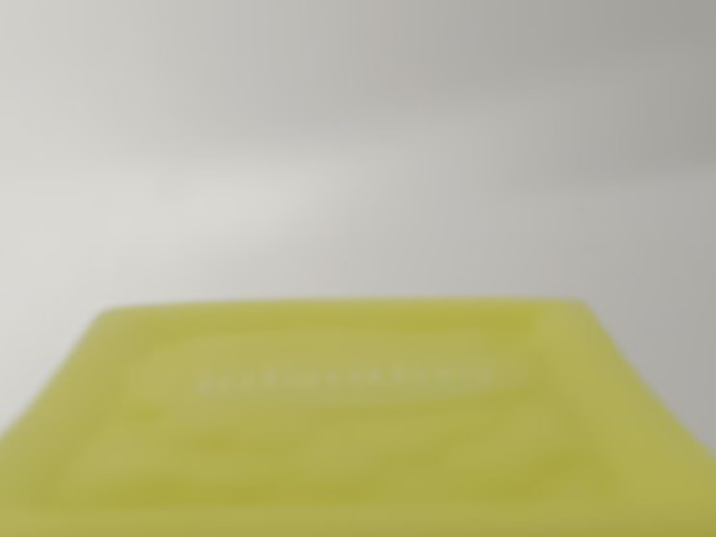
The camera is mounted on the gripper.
The range from the camera to the spot at (572,61) is 279 mm.
The spot at (82,74) is at a depth of 279 mm.
distance from the spot at (699,37) to the spot at (141,257) is roughly 169 mm
The distance from the camera to the spot at (166,150) is 284 mm.
